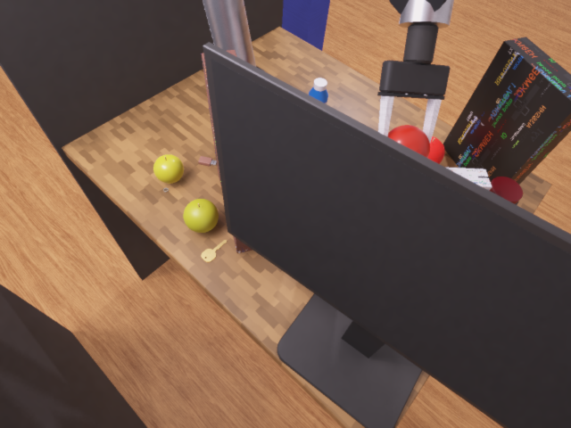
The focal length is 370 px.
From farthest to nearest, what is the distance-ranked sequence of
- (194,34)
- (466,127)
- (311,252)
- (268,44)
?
1. (268,44)
2. (194,34)
3. (466,127)
4. (311,252)

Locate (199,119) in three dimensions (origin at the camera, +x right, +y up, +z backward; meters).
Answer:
(-0.213, 0.235, -0.925)

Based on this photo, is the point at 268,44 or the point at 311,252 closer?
the point at 311,252

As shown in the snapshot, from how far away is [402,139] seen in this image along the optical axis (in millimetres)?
574

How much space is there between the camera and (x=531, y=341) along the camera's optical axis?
1.076ft

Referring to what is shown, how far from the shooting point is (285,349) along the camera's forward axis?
62.9 cm

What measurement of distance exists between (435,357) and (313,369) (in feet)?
0.734

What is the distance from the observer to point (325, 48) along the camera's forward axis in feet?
7.840

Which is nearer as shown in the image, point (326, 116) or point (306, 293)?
point (326, 116)

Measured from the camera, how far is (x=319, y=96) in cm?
86.7

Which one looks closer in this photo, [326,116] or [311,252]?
[326,116]

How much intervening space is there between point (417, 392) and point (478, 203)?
1.536 feet

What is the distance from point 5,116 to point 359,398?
216.6 cm

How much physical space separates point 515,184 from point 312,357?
0.520 m

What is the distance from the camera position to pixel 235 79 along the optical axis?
334 mm

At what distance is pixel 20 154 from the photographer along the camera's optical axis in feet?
5.815

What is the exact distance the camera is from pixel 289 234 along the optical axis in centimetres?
47.5

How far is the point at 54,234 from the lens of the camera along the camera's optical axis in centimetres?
155.7

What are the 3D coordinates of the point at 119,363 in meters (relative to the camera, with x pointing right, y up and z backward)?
(-0.576, -0.520, -1.302)

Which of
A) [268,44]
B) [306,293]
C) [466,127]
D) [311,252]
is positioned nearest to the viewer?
[311,252]

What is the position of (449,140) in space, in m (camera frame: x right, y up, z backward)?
(0.392, 0.176, -0.896)

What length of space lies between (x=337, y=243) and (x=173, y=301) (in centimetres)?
116.6

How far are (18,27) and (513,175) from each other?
3.139 ft
